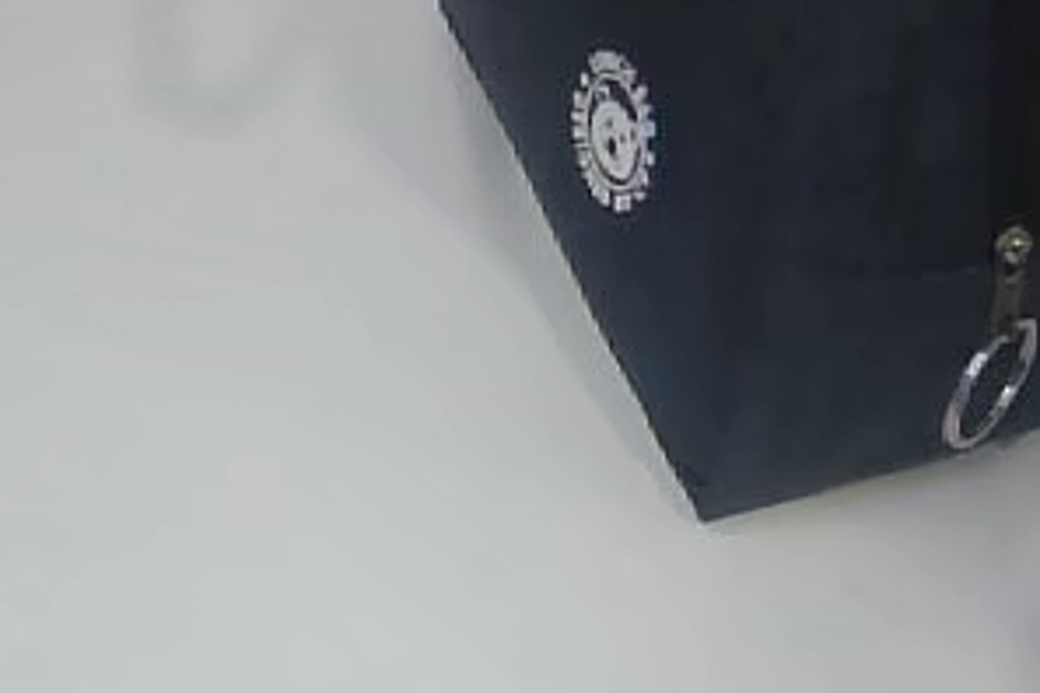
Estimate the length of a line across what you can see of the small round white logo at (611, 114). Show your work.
Actual span ~ 3.4 cm
Endpoints: (604, 49), (622, 213)
Span in the image = sqrt((622 - 604)**2 + (213 - 49)**2) = 165 px
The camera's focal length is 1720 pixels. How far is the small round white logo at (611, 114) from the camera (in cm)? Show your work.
Distance = focal length * actual span / span in the image = 1720 * 3.4 / 165 = 35.4 cm
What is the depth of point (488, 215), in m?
0.434
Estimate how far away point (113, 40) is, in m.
0.468
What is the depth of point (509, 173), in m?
0.442
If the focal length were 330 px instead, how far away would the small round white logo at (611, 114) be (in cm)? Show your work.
Distance = focal length * actual span / span in the image = 330 * 3.4 / 165 = 6.8 cm
